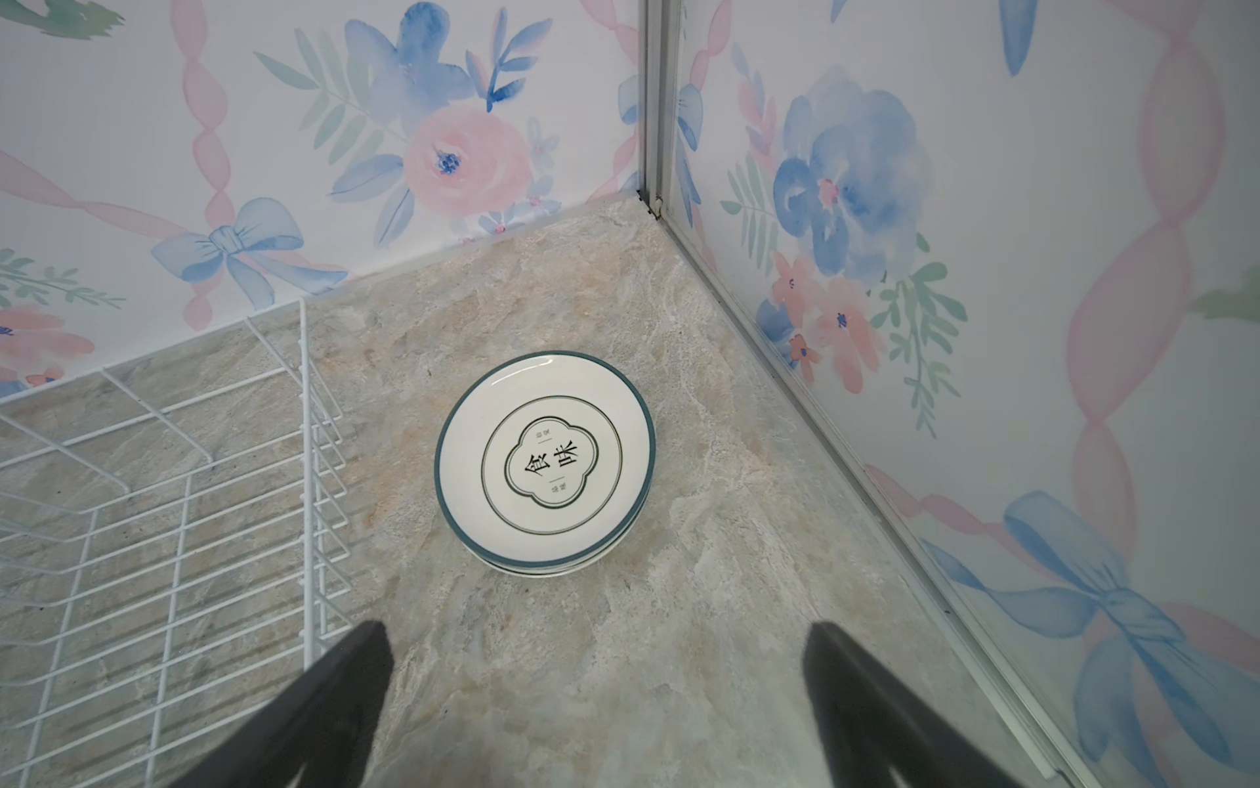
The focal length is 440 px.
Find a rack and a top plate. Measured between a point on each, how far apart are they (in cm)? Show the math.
Rack: at (172, 513), depth ~ 40.2 cm
Top plate: at (545, 461), depth ~ 36.6 cm
Gap in the image plane ~ 34.7 cm
Depth gap = 40.2 - 36.6 = 3.6 cm
Total distance = sqrt(gap in the image plane**2 + depth gap**2) = sqrt(34.7**2 + 3.6**2) = 34.9 cm
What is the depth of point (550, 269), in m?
0.526
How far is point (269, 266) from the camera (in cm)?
52.1
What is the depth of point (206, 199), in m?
0.451
